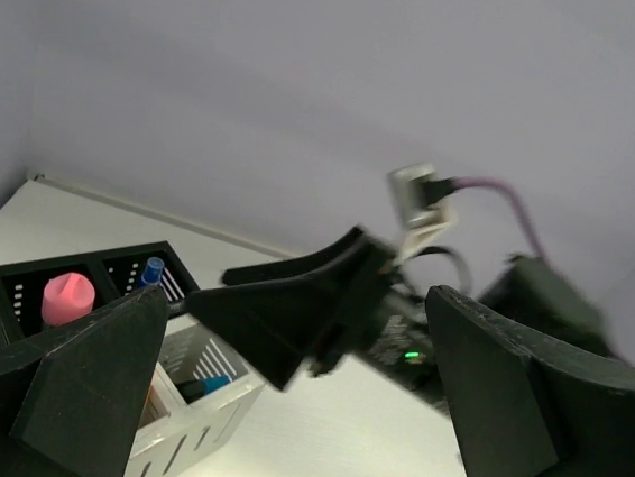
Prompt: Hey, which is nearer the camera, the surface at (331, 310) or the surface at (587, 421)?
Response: The surface at (587, 421).

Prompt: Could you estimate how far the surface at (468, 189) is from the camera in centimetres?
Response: 81.4 centimeters.

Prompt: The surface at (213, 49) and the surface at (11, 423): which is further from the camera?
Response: The surface at (213, 49).

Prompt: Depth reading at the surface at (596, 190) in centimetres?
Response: 82.8 centimeters.

